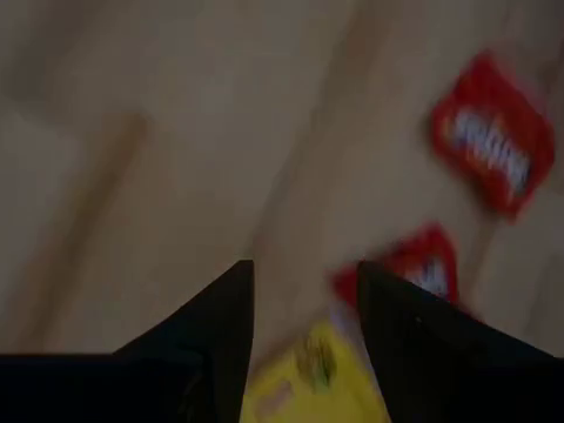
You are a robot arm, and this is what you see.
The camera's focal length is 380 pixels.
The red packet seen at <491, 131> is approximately 8.0 centimeters in width.
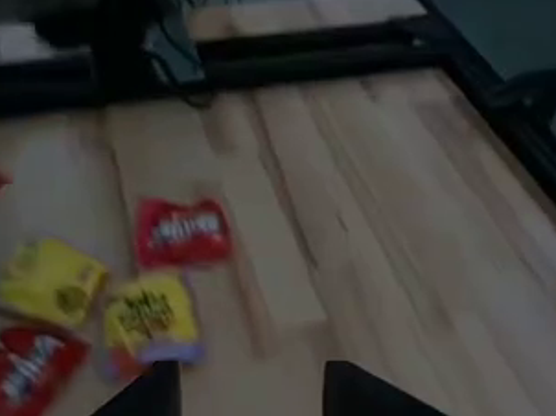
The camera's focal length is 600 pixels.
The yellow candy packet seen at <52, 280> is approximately 7.7 centimeters in width.
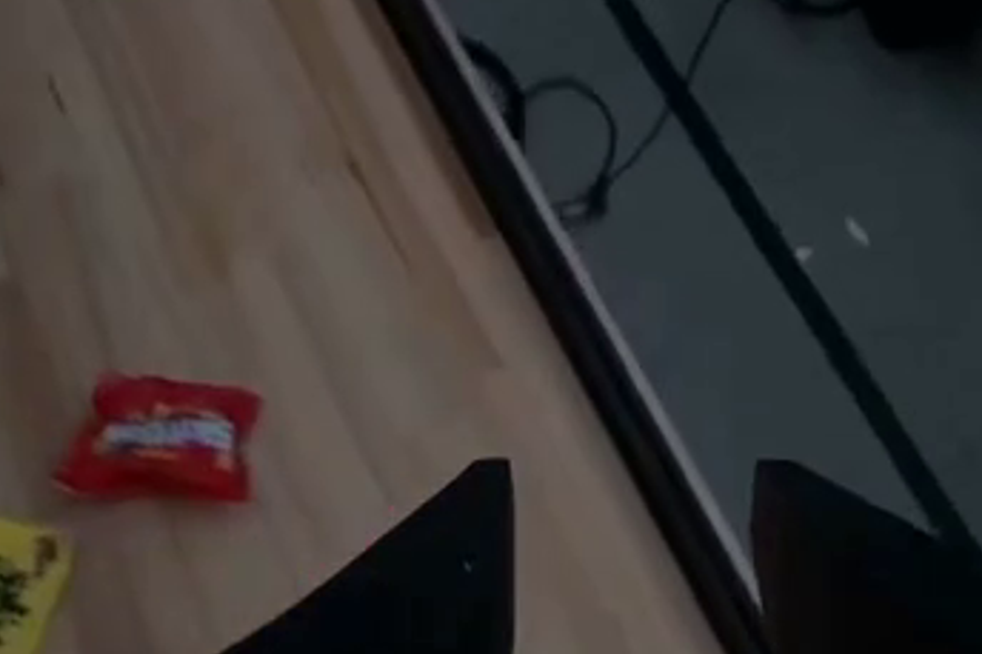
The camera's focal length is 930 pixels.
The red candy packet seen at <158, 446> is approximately 7.0 centimeters in width.
